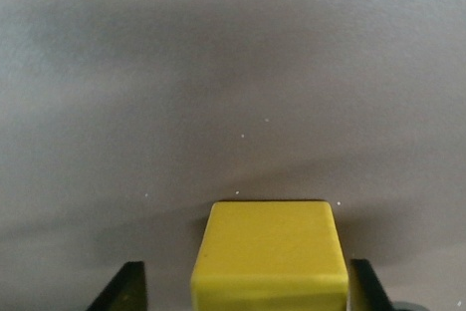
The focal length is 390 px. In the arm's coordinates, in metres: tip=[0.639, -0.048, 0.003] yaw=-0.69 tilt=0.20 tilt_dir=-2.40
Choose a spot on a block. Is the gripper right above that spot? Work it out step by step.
Block: at (268, 273)
Going straight down, the gripper lands at: (247, 271)
Gap right in the picture: about 0.010 m
Gap up in the picture: about 0.021 m
Picture right, in the arm's axes = (cos(yaw), sin(yaw)) = (cos(-0.69), sin(-0.69)) = (0.771, -0.637)
Picture up, in the arm's axes = (-sin(yaw), cos(yaw)) = (0.637, 0.771)
Move = gap right * picture right + gap up * picture up = 0.010 * (0.771, -0.637) + 0.021 * (0.637, 0.771) = (0.021, 0.010) m
Target = tip + move = (0.639, -0.048) + (0.021, 0.010) = (0.660, -0.038) m
Length of the move = sqrt(0.021^2 + 0.010^2) = 0.023 m
Lined up (within 0.02 m)? 0.023 >= 0.02, so no
